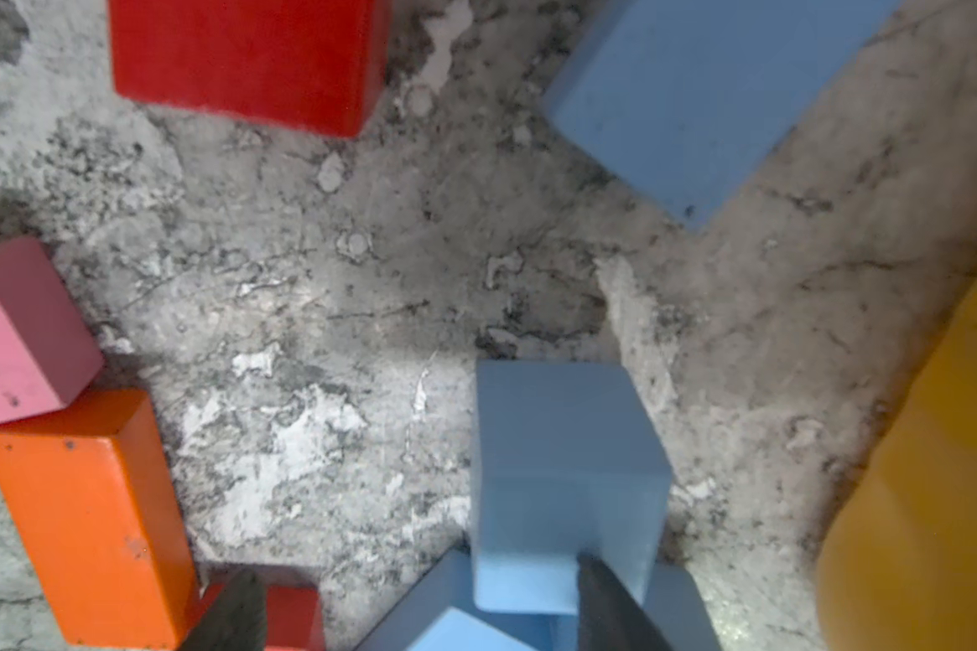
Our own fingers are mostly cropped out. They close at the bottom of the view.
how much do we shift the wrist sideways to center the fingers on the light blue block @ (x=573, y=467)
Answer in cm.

I'd say 2.3 centimetres to the right.

